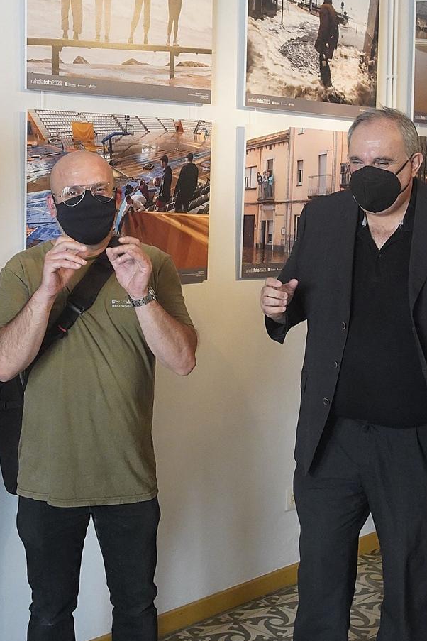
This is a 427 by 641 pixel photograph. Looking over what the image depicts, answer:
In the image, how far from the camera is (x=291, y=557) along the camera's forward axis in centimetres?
430

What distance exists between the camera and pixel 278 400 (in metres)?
4.16

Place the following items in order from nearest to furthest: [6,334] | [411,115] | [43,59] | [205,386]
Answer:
[6,334]
[43,59]
[205,386]
[411,115]

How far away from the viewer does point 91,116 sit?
325 cm

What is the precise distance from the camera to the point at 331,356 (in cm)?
295

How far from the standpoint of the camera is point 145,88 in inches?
134

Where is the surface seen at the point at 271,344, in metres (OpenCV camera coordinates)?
(0.25, 0.10, 4.11)

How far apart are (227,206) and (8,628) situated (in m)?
1.79

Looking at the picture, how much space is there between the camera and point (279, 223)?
406 cm

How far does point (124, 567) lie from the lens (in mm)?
2728

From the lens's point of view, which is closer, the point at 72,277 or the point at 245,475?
the point at 72,277

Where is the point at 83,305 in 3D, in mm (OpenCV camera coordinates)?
(-362, -43, 2600)

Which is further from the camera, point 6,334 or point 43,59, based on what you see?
point 43,59

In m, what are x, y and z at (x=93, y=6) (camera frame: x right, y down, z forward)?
(-0.42, -1.09, 3.20)

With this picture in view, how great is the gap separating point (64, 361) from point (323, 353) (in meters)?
0.84

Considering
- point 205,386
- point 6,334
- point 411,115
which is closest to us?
point 6,334

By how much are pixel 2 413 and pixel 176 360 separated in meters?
0.56

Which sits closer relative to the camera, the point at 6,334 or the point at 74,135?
the point at 6,334

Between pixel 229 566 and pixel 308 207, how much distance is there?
1690 millimetres

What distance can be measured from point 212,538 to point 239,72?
1906mm

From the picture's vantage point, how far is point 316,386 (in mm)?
2991

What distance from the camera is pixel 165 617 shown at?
3757 millimetres

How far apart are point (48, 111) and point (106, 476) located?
127 cm
